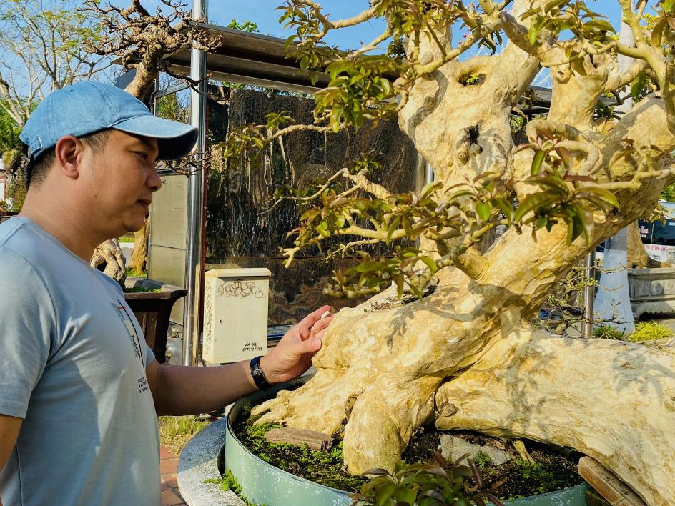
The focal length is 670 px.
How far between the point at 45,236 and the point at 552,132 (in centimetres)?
124

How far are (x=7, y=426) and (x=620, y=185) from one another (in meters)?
1.49

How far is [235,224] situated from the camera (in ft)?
23.2

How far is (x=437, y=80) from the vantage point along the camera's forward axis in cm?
369

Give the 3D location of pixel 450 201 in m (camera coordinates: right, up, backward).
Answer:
(0.30, 0.14, -1.77)

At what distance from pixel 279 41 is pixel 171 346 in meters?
3.14

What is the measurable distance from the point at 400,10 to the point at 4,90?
24.4 metres

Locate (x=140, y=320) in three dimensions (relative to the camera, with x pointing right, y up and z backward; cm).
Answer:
(-160, -55, -545)

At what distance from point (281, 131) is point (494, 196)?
2719mm

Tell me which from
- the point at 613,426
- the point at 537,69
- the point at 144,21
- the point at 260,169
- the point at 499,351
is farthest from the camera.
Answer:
the point at 260,169

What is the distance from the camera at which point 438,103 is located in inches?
146

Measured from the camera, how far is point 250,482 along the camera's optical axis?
2.44 m

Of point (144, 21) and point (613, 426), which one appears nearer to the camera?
point (613, 426)

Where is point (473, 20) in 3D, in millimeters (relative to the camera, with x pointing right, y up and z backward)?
(502, 859, -2454)

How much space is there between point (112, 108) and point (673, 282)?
12240 mm

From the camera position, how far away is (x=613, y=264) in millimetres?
8926

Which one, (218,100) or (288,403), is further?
(218,100)

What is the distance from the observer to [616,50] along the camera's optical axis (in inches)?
87.0

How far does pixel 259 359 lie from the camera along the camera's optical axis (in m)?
2.39

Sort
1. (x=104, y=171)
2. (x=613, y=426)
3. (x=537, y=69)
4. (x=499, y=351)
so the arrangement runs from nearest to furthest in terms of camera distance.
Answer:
1. (x=104, y=171)
2. (x=613, y=426)
3. (x=499, y=351)
4. (x=537, y=69)

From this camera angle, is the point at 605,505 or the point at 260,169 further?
the point at 260,169

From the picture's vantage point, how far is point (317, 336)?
7.97 ft

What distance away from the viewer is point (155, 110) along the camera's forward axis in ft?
23.8
